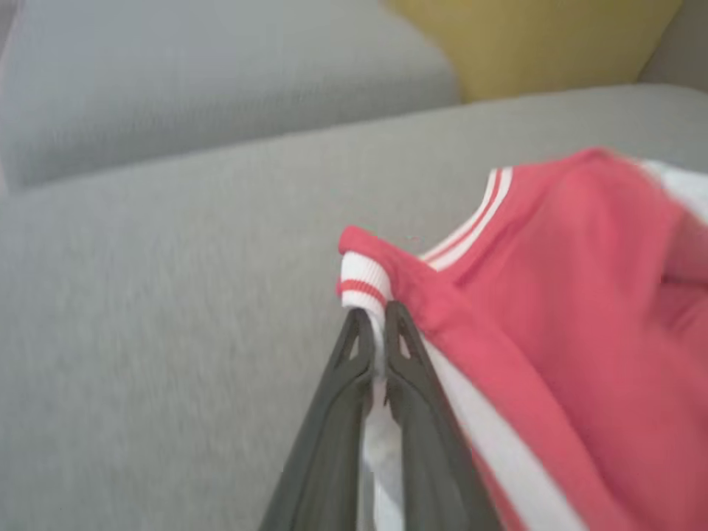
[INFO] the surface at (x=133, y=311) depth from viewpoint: 174 mm
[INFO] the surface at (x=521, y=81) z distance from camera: 491 mm
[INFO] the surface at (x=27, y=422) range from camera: 139 mm
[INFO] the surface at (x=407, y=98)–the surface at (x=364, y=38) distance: 105 mm
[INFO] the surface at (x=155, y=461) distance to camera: 130 mm
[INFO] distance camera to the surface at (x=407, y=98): 471 mm
